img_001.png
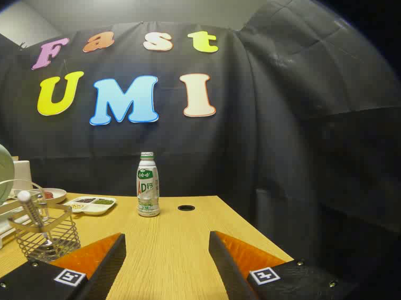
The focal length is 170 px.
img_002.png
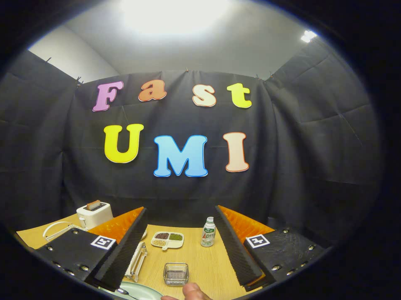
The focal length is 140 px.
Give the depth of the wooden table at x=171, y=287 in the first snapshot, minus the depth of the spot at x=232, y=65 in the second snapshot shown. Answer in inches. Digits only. -70.2
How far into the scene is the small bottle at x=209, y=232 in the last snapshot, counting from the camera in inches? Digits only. 18.8
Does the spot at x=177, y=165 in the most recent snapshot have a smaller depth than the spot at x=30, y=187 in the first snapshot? No.
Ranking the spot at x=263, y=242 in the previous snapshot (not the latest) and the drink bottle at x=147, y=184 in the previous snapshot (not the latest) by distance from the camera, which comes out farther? drink bottle at x=147, y=184 in the previous snapshot (not the latest)
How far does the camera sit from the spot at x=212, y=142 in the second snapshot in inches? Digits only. 34.6
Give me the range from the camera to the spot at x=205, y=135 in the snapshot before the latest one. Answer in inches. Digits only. 32.0
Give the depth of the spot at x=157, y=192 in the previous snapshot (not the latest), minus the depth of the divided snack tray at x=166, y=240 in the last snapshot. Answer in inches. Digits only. -2.8
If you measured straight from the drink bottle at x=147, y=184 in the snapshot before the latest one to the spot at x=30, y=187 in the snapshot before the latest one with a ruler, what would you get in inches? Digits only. 22.2
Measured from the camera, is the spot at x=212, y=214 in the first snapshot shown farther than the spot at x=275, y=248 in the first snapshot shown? Yes.
